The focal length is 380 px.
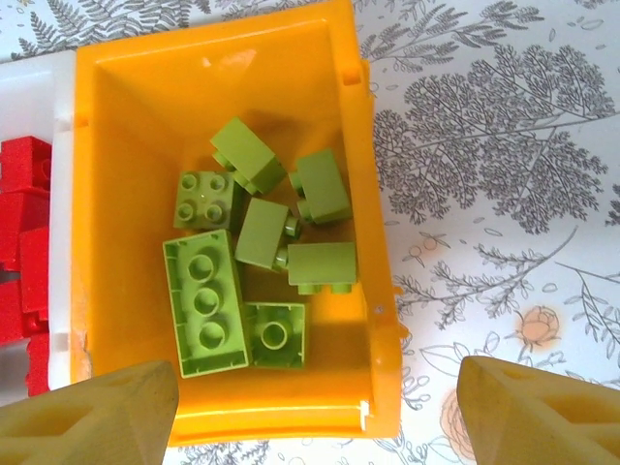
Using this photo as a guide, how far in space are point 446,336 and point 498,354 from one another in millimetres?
27

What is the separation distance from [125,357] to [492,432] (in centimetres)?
14.0

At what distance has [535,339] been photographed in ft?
0.621

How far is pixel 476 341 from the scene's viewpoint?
0.193 meters

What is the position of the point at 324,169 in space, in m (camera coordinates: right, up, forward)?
(0.005, 0.031, 0.183)

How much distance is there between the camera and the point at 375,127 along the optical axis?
8.60 inches

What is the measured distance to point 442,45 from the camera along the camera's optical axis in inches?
8.65

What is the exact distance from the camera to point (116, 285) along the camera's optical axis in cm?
15.6

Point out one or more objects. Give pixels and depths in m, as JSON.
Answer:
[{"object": "orange container", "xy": [380, 291], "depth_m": 0.129}]

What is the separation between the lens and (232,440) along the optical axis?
0.170m

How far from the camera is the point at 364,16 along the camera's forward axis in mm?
230

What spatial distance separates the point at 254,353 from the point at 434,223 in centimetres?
11.6

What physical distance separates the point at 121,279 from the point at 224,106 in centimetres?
9.8

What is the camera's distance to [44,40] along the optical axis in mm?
264

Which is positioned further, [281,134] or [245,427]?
[281,134]

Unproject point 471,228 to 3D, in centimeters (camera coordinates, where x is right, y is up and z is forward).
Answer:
(8.5, 0.2, 20.2)
